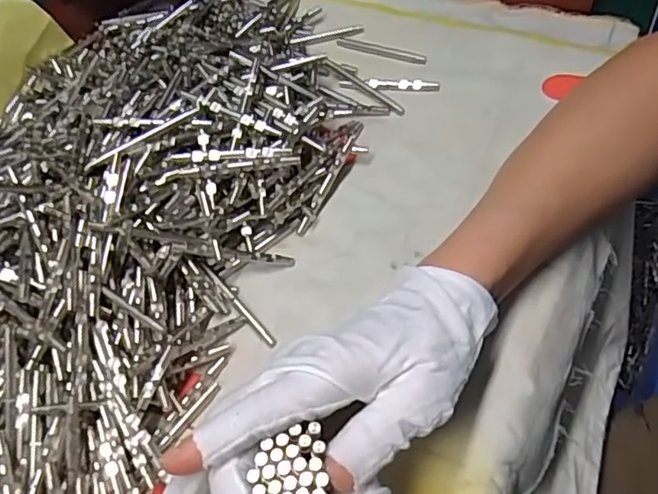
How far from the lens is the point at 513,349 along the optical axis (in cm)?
30.1

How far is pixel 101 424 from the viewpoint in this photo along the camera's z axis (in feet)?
0.959

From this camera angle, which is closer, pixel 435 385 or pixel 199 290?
pixel 435 385

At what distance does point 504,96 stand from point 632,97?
95 mm

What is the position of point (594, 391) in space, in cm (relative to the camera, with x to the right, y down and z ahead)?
(17.7, 9.7, 39.4)

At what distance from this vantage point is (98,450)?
290mm

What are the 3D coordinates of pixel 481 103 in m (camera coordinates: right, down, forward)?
(0.100, -0.093, 0.387)

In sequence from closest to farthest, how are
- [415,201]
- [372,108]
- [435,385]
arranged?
[435,385] < [415,201] < [372,108]

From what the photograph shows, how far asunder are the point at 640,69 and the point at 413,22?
177 millimetres

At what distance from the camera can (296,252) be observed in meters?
0.351

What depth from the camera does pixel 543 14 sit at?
1.396 ft

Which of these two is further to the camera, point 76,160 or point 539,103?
point 539,103

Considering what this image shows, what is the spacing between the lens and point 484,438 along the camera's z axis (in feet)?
0.924

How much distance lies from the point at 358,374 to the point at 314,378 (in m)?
0.018

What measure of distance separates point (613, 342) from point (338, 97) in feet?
0.836

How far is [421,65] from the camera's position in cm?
41.8

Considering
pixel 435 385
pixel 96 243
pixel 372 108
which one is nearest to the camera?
pixel 435 385

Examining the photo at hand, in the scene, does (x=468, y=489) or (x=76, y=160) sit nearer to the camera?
(x=468, y=489)

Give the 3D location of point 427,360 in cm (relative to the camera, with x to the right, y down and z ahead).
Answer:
(4.0, 4.6, 23.9)

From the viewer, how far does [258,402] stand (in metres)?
0.229

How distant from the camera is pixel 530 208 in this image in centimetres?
28.4

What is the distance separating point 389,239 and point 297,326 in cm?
7.5

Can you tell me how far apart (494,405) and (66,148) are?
27.6cm
